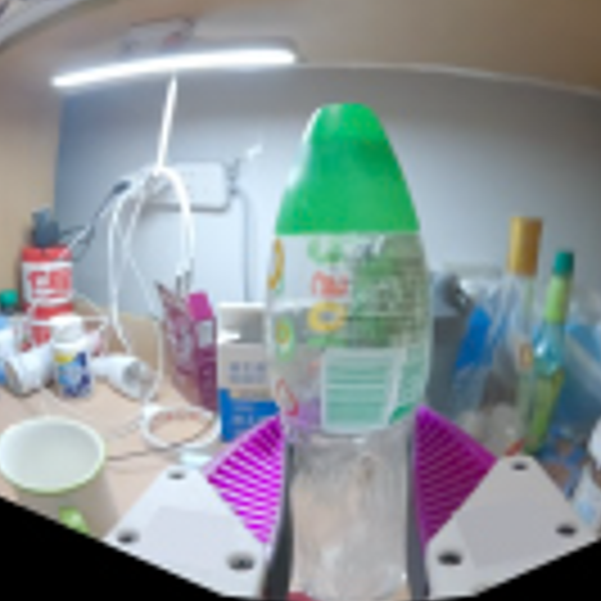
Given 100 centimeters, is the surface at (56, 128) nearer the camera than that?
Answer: yes
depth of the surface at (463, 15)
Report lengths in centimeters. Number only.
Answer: 24.9
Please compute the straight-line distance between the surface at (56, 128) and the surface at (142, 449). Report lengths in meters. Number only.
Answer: 0.570
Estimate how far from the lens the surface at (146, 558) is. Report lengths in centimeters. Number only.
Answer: 6.5
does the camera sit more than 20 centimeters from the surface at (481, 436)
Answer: yes
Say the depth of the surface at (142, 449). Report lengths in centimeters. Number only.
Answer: 39.8
